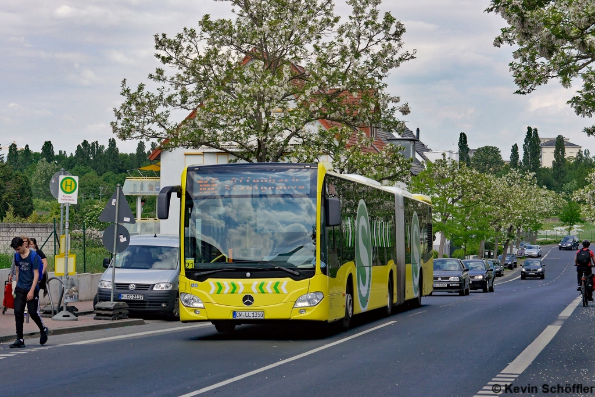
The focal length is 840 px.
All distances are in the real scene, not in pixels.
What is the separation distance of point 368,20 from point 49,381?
1959cm

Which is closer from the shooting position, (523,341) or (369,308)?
(523,341)

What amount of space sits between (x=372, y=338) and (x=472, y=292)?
26749 mm

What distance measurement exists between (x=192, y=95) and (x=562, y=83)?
15345 mm

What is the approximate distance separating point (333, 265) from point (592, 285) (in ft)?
40.2

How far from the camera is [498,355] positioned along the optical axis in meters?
11.6

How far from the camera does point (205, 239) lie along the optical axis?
46.3 ft

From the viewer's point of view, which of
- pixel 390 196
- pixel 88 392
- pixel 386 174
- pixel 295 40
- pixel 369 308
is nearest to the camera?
pixel 88 392

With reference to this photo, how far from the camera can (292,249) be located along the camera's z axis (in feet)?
45.6

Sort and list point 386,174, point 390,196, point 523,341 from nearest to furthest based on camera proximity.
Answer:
point 523,341 < point 390,196 < point 386,174

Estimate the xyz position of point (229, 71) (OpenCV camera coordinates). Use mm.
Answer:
(-2232, -4196, 27781)

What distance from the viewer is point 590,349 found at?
12305mm

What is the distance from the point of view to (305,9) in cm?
2753

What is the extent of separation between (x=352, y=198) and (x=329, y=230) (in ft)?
6.99

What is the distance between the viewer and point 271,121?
2633cm

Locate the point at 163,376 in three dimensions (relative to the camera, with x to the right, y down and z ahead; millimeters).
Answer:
(-1560, 2071, 9812)

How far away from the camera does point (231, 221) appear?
552 inches

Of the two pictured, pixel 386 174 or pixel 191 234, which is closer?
pixel 191 234

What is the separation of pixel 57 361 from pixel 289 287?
3.99 m

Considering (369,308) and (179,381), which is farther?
(369,308)

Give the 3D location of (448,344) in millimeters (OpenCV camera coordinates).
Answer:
(2322, 2255, 12977)

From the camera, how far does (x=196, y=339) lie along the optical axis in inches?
578

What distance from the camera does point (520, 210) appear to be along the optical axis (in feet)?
261
